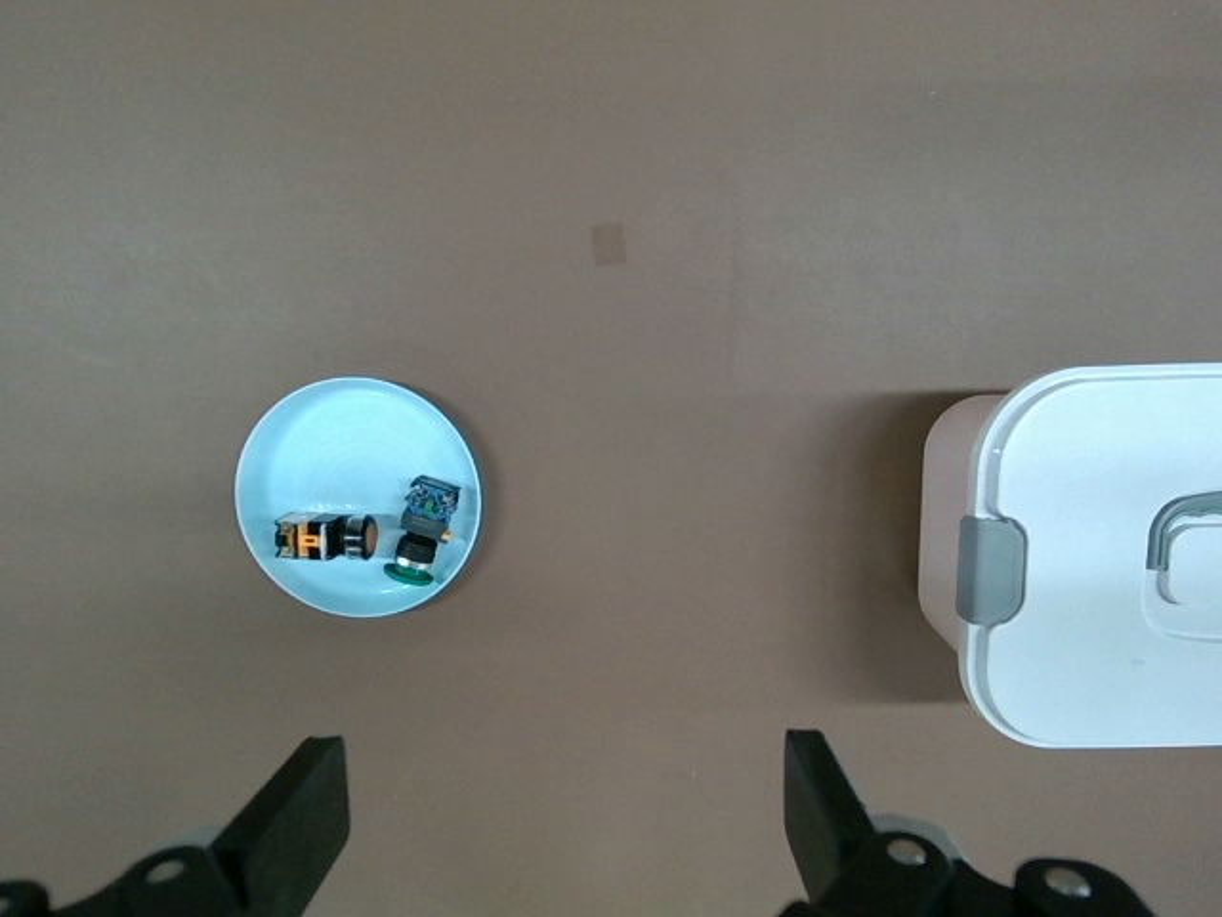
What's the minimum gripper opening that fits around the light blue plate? Looks like 18.6 centimeters.
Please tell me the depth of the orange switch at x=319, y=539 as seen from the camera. Looks like 54.1 centimeters.
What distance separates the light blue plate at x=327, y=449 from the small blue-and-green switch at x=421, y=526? About 9.8 centimeters.
